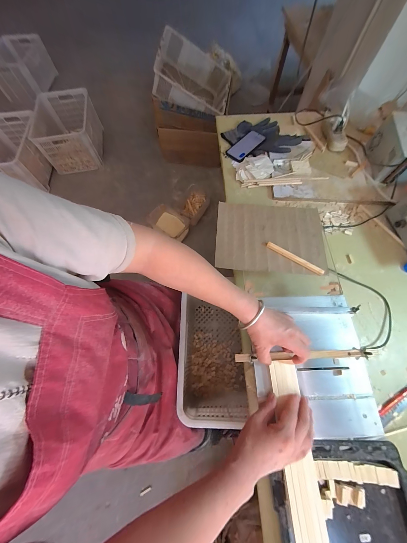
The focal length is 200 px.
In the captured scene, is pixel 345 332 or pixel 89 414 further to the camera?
pixel 345 332

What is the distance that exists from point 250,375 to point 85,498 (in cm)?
121.4

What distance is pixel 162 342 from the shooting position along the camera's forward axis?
0.566 meters

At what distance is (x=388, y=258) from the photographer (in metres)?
0.604

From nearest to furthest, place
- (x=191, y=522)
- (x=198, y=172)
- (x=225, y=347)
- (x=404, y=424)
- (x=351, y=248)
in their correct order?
(x=191, y=522) → (x=404, y=424) → (x=351, y=248) → (x=225, y=347) → (x=198, y=172)

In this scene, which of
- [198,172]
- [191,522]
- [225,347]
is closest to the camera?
[191,522]

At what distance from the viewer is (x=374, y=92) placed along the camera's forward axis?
0.817 meters

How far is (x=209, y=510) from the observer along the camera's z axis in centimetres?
26.3

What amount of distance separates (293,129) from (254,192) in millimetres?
343

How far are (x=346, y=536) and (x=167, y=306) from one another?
626mm

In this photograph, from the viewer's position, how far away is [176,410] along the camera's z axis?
54.6 centimetres

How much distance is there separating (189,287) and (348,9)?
1.178 meters

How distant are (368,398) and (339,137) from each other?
2.710 ft

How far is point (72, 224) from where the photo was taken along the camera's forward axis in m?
0.224

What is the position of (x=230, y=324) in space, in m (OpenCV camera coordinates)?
(0.122, 0.242, 0.916)

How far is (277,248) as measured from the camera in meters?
0.502

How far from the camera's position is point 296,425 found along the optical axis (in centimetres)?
33.4

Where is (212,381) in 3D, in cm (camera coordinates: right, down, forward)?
(3.5, 44.2, 80.8)

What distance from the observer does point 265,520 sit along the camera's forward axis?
1.278 feet

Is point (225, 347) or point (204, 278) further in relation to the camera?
point (225, 347)

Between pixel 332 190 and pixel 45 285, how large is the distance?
814 millimetres

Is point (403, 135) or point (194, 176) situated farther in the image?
point (194, 176)

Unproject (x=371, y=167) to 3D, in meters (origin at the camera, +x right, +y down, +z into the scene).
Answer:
(0.600, -0.370, 0.717)
